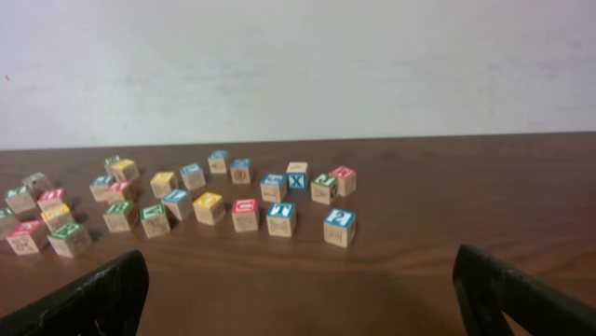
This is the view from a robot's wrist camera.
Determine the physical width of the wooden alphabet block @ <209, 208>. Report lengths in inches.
The real-world width of the wooden alphabet block @ <209, 208> is close to 1.6 inches.
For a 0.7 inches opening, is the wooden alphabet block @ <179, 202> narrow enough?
no
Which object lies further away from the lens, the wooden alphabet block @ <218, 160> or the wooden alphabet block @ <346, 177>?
From the camera's viewpoint, the farther of the wooden alphabet block @ <218, 160> and the wooden alphabet block @ <346, 177> is the wooden alphabet block @ <218, 160>.
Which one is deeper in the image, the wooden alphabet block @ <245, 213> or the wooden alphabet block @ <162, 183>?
Of the wooden alphabet block @ <162, 183> and the wooden alphabet block @ <245, 213>, the one sitting further away is the wooden alphabet block @ <162, 183>.
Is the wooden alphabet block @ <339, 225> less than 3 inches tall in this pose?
yes
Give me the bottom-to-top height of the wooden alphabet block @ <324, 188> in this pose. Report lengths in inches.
In this pose, the height of the wooden alphabet block @ <324, 188> is 1.3 inches.
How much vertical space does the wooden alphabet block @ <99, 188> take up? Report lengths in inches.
As it sits, the wooden alphabet block @ <99, 188> is 1.2 inches tall.
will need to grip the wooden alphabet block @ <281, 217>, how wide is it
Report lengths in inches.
From the image, the width of the wooden alphabet block @ <281, 217> is estimated at 1.4 inches.
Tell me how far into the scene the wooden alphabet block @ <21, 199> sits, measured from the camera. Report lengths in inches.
The wooden alphabet block @ <21, 199> appears at a camera distance of 18.5 inches.
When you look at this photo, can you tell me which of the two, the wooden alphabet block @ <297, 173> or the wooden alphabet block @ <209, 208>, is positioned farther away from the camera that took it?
When the wooden alphabet block @ <297, 173> and the wooden alphabet block @ <209, 208> are compared by camera distance, the farther is the wooden alphabet block @ <297, 173>.
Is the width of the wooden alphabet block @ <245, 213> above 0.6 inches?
yes
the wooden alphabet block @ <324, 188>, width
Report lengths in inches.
In reality, the wooden alphabet block @ <324, 188> is 1.4 inches wide.
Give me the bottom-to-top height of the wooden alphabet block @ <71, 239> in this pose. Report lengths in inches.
The wooden alphabet block @ <71, 239> rises 1.2 inches from the tabletop.
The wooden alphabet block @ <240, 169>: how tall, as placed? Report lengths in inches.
In this pose, the height of the wooden alphabet block @ <240, 169> is 1.3 inches.
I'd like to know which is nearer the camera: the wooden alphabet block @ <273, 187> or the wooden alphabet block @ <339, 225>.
From the camera's viewpoint, the closer of the wooden alphabet block @ <273, 187> and the wooden alphabet block @ <339, 225> is the wooden alphabet block @ <339, 225>.
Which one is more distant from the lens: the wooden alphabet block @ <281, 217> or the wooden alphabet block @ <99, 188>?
As for the wooden alphabet block @ <281, 217> and the wooden alphabet block @ <99, 188>, the farther away is the wooden alphabet block @ <99, 188>.
